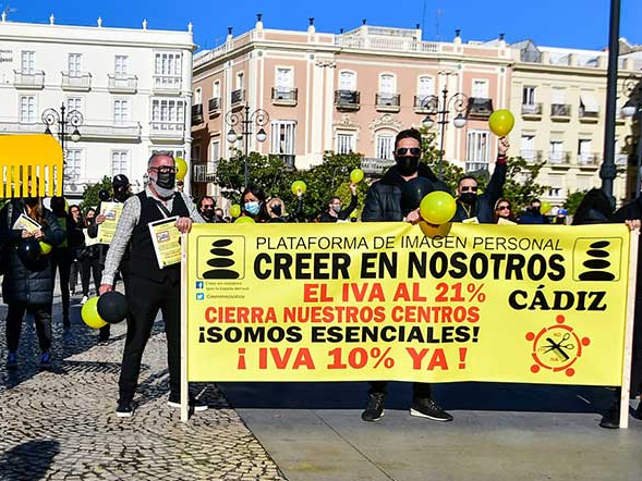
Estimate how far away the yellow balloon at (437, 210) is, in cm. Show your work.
Opposite edges: (418, 208), (456, 208)
Actual size ≈ 25.2 cm
Size in the image = 456 − 418 = 38 px
Focal length ≈ 910 px
Depth = focal length × actual size / size in the image = 910 × 25.2 / 38 = 603.5 cm
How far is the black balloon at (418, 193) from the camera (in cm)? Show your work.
Opposite edges: (431, 179), (403, 214)
Actual size ≈ 32.5 cm
Size in the image = √((431 − 403)² + (214 − 179)²) = 45 px
Depth = focal length × actual size / size in the image = 910 × 32.5 / 45 = 657.2 cm
